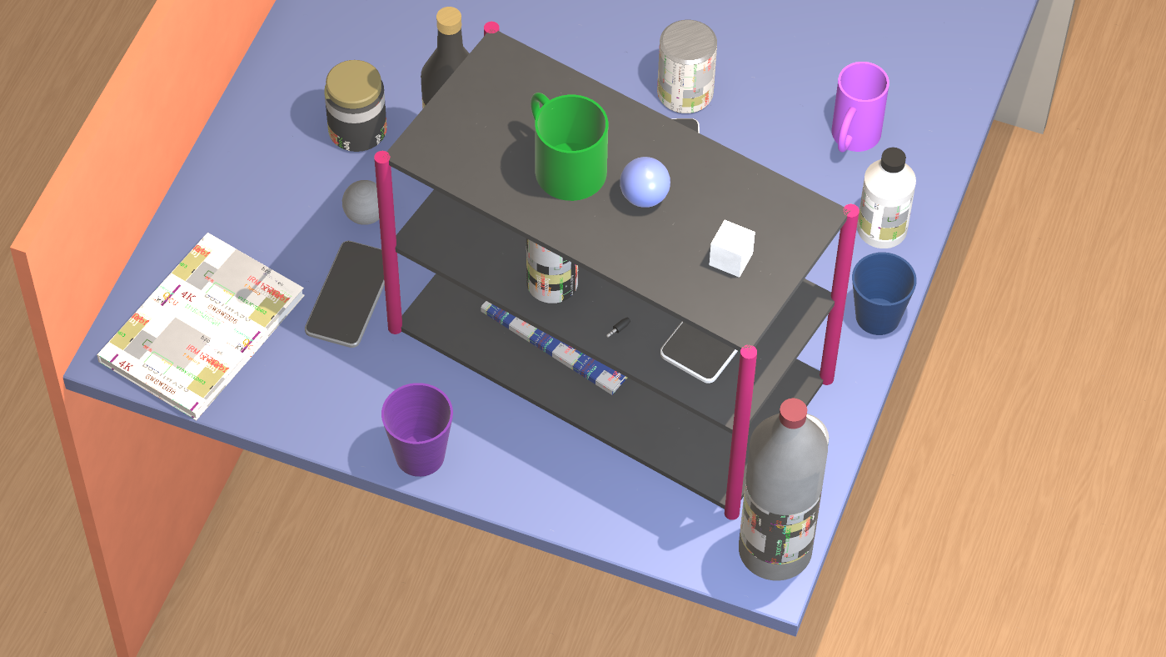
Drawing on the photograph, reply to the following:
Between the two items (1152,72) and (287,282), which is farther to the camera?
(1152,72)

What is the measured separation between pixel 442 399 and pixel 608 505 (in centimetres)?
23.6

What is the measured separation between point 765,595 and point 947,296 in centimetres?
126.2

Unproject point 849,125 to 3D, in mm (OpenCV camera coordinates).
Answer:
(338, -257, 3770)

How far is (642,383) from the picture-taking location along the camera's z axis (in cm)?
344.2

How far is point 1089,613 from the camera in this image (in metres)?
4.34

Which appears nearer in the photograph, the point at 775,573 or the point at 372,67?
the point at 775,573

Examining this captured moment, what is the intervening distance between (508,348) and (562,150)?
17.37 inches

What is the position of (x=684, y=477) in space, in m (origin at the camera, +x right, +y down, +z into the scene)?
(0.122, 0.179, 3.569)

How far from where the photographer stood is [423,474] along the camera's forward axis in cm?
357.2

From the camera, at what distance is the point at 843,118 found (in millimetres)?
3809

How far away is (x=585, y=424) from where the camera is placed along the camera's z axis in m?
3.61

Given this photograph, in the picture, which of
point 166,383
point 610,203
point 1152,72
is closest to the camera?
point 610,203

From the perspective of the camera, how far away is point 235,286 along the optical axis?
12.154 ft

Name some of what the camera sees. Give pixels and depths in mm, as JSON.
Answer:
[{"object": "cup", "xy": [418, 427], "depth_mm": 3593}, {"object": "phone", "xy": [347, 295], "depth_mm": 3710}]

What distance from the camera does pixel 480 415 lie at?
3.62 m

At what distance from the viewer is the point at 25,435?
4.49 metres

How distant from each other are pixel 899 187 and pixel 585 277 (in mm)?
434
